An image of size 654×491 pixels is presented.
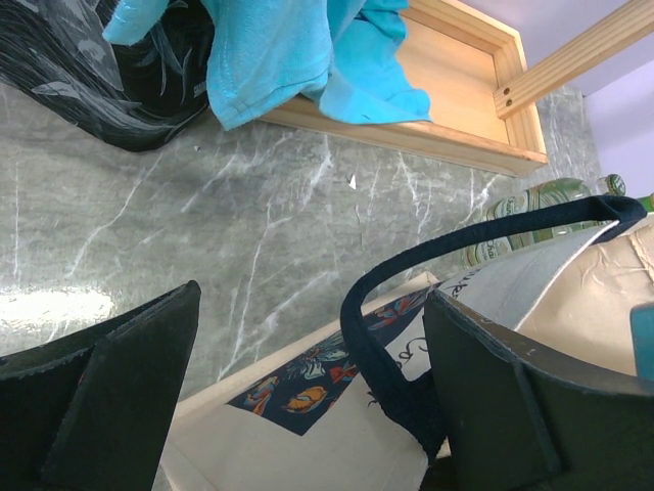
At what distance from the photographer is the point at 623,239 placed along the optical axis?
295mm

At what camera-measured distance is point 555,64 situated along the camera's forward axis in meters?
0.553

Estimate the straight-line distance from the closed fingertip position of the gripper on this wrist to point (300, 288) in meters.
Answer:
0.257

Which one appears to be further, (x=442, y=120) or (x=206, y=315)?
(x=442, y=120)

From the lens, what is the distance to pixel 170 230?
35.5cm

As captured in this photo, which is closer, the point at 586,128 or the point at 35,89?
the point at 35,89

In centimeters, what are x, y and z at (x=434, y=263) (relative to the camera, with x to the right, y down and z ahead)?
(13.6, 1.9, 50.0)

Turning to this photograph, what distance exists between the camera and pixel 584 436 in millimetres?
57

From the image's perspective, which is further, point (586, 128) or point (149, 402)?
point (586, 128)

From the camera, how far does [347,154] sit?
0.475m

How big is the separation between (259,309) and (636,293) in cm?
30.9

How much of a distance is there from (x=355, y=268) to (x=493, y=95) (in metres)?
0.416

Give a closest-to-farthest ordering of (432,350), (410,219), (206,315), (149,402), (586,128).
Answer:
1. (149,402)
2. (432,350)
3. (206,315)
4. (410,219)
5. (586,128)

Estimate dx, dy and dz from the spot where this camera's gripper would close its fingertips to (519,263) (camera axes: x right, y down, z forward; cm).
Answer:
(11.5, -0.9, 7.4)

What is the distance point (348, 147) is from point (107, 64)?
0.298 metres

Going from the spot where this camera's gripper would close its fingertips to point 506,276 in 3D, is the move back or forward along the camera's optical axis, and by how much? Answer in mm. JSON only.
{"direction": "forward", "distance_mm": 68}

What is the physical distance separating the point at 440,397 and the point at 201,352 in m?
0.264

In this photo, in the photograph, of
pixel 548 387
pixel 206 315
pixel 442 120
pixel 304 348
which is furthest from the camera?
pixel 442 120

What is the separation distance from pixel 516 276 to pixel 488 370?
0.456 feet

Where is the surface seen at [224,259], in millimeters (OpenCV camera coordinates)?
(-94, 10, 373)

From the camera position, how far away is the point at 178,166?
1.220 ft

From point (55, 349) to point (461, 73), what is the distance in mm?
666

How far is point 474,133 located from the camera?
0.600 meters

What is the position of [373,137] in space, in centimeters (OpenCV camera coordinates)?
(5.7, -13.3, 48.0)

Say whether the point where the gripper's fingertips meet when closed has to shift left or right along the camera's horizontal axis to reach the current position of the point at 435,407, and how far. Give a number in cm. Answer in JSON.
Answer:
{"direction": "right", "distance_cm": 4.5}

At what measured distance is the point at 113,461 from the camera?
3.62 inches

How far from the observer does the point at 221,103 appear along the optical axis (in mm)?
216
